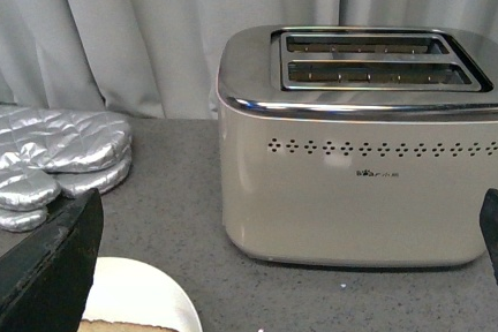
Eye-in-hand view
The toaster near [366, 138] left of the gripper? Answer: Nope.
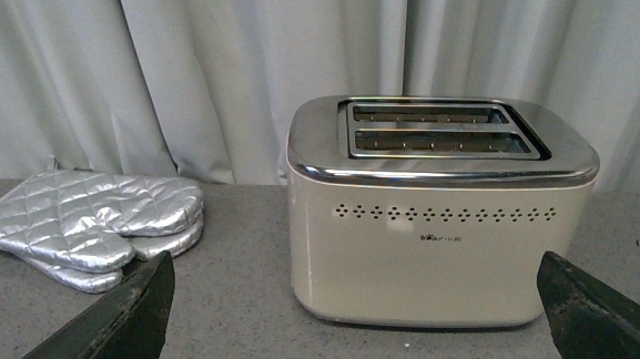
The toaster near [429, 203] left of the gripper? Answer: Nope.
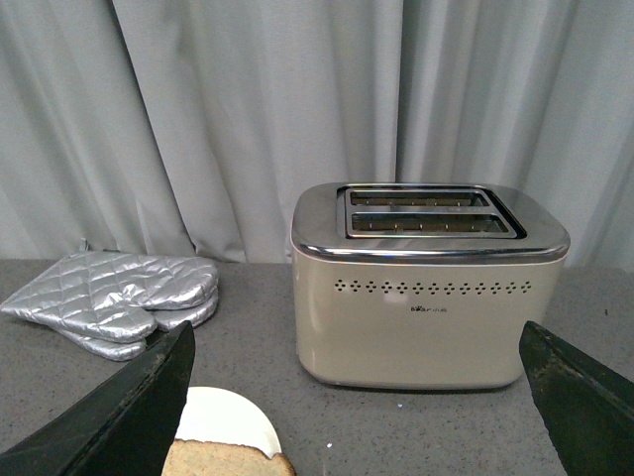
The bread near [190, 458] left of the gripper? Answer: Yep.
